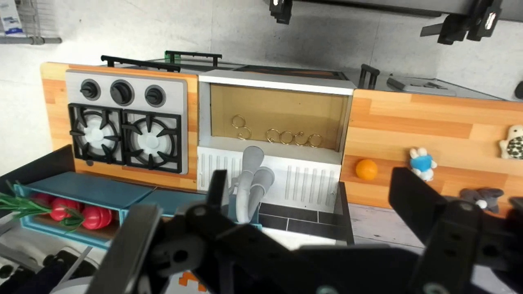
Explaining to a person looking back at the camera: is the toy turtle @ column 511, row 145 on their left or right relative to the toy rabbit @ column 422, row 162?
Left.
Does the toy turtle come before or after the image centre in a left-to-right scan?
After.
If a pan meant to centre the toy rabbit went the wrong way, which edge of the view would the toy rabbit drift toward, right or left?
Right.
